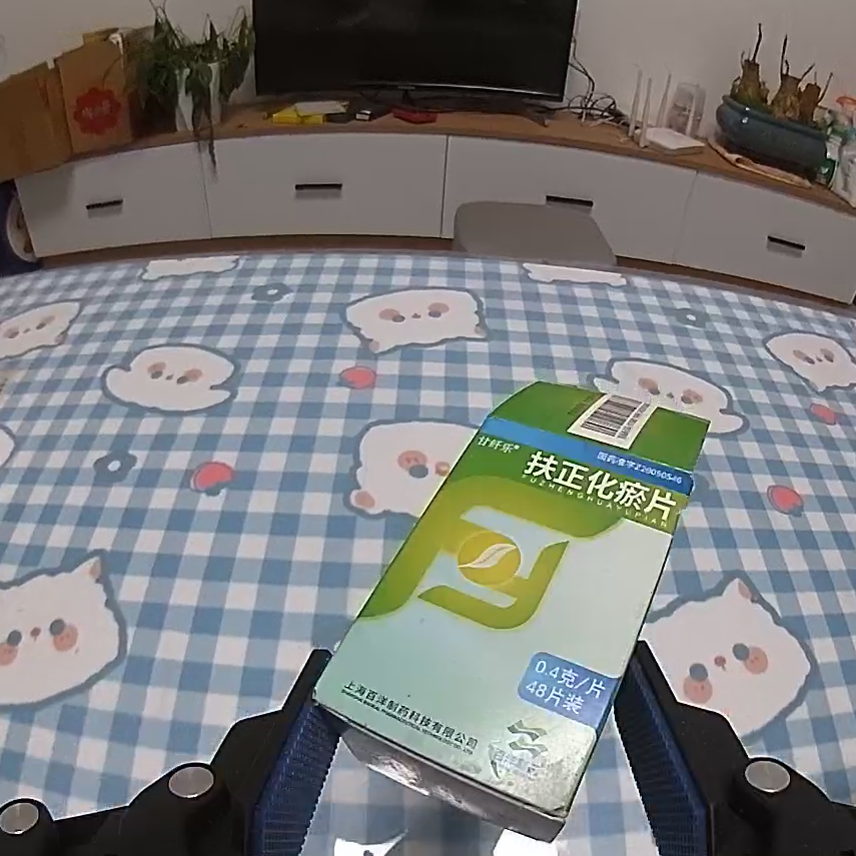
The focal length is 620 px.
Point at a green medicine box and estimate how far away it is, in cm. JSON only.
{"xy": [473, 678], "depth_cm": 10.0}
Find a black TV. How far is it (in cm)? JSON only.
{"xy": [356, 9], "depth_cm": 100.0}
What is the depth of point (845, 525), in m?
0.344
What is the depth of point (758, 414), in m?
0.403
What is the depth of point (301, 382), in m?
0.379
